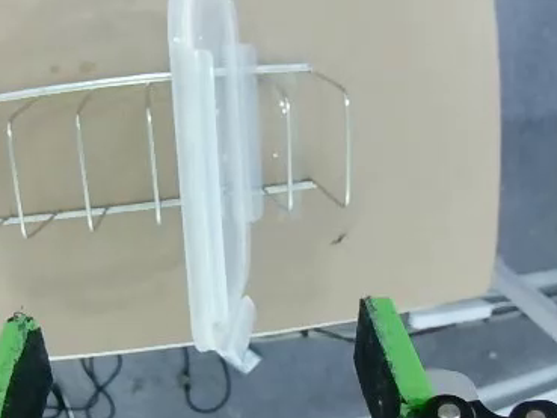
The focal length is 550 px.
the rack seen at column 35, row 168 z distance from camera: 364 millimetres
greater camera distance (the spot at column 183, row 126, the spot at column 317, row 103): The spot at column 317, row 103
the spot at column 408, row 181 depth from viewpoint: 425 millimetres
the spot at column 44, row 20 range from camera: 338 millimetres
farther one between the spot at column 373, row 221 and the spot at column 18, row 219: The spot at column 373, row 221
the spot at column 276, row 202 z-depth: 408 millimetres
